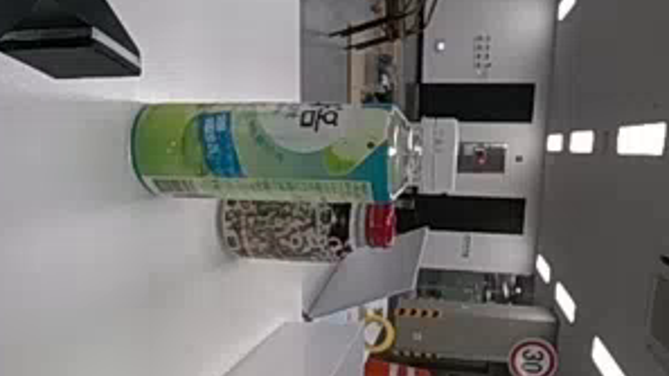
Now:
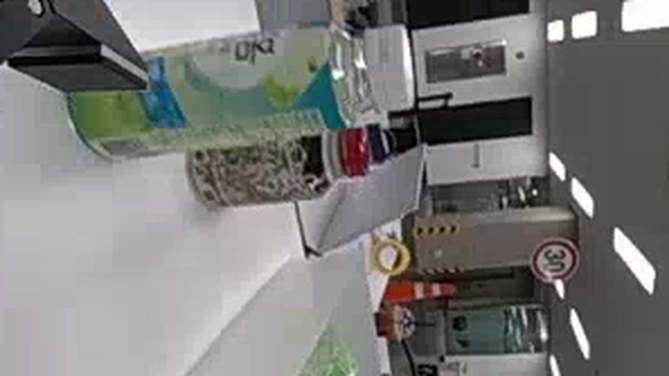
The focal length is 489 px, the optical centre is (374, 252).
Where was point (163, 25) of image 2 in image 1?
[222, 82]
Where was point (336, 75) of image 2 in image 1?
[391, 154]
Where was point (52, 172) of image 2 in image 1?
[103, 198]
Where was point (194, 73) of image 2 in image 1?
[259, 131]
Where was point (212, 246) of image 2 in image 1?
[223, 294]
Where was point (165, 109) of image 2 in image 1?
[224, 158]
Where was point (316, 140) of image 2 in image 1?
[346, 207]
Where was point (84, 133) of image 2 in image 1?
[140, 169]
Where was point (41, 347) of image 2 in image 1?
[52, 370]
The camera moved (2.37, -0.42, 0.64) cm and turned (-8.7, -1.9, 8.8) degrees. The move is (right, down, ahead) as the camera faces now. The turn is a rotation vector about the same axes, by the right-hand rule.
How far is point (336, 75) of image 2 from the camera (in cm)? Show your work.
Match in image 1: (391, 154)
Lens distortion: small
With the camera's turn undone = (391, 154) rotated by (8.7, 1.9, -8.8) degrees = (387, 71)
Disparity in x = 387 - 336 = 51 px
Pixels from centre = 387 - 374 = 13 px
Depth = (focal length * move right - pixels from centre * move ahead) / disparity = (489 * 2.37 - 13 * 0.64) / 51 = (1158.93 - 8.32) / 51 = 1150.61 / 51 = 22.6 cm
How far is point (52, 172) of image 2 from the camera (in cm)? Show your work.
Match in image 1: (103, 198)
Lens distortion: small
With the camera's turn undone = (103, 198) rotated by (8.7, 1.9, -8.8) degrees = (107, 165)
Disparity in x = 107 - 52 = 55 px
Pixels from centre = 107 - 374 = -267 px
Depth = (focal length * move right - pixels from centre * move ahead) / disparity = (489 * 2.37 - (-267) * 0.64) / 55 = (1158.93 - (-170.88)) / 55 = 1329.81 / 55 = 24.2 cm
